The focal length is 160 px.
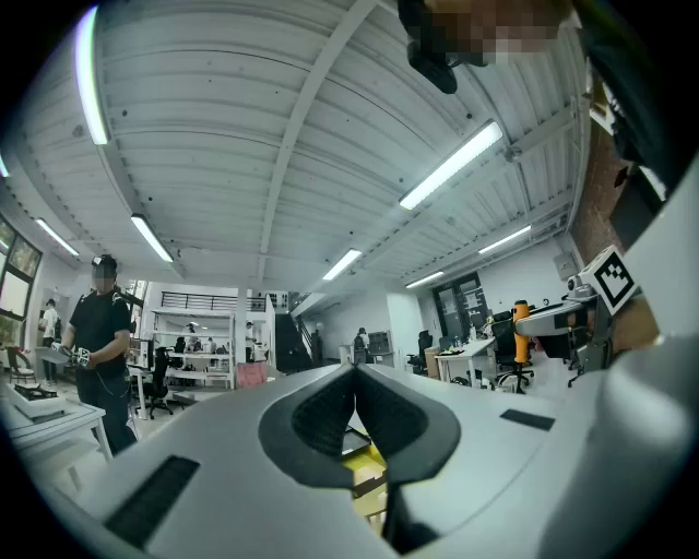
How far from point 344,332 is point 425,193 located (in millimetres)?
5207

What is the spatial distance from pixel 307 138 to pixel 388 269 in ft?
12.210

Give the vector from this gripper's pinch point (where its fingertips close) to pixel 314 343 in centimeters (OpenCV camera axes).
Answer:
(-151.2, 236.4, 604.4)

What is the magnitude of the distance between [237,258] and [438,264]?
16.229 feet

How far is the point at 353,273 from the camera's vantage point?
354.5cm

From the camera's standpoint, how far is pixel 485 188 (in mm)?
1906

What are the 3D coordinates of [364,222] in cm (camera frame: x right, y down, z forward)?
(18.6, -94.7, 253.7)

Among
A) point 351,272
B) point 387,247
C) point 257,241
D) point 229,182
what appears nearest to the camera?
point 229,182

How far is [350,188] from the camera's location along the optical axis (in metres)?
1.888

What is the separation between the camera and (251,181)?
5.118ft

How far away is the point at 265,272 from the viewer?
3824 millimetres

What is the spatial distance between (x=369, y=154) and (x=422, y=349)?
4.160 metres

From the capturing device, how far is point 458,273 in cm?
518.8

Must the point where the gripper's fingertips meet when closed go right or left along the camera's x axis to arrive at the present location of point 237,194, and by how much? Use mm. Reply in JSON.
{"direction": "left", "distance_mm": 1433}

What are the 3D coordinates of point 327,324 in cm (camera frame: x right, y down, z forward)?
(-103.2, 175.8, 655.3)

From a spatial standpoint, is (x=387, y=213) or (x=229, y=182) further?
(x=387, y=213)

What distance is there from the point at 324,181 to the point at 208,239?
2.292 metres

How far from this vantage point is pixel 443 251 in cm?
381.8

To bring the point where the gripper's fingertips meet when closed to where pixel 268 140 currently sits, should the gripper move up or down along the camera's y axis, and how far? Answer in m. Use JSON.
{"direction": "up", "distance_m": 1.384}

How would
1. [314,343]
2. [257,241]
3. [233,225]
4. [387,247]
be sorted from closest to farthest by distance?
[233,225]
[257,241]
[387,247]
[314,343]

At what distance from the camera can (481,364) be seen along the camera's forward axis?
137.60 inches

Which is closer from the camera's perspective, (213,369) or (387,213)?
(387,213)

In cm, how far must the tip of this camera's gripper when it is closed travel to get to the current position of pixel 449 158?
181.2

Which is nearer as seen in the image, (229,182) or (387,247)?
(229,182)

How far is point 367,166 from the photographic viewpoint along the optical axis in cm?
161.1

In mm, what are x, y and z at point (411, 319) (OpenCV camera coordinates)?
(1853, 1196, 5005)

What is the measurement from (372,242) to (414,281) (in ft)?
7.438
